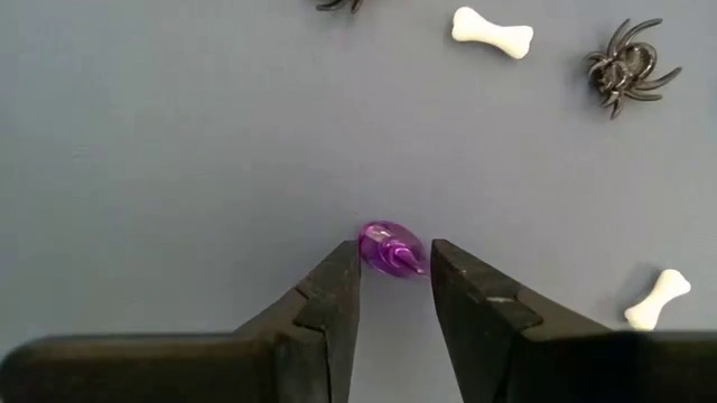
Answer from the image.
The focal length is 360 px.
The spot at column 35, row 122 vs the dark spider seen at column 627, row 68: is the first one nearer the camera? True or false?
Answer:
true
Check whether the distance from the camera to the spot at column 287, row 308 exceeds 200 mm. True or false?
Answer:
false
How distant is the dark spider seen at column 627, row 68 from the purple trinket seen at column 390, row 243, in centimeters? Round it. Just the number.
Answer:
10
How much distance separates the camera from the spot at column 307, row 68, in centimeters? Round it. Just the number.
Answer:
10
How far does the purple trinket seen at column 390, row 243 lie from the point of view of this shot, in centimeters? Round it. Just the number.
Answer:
11
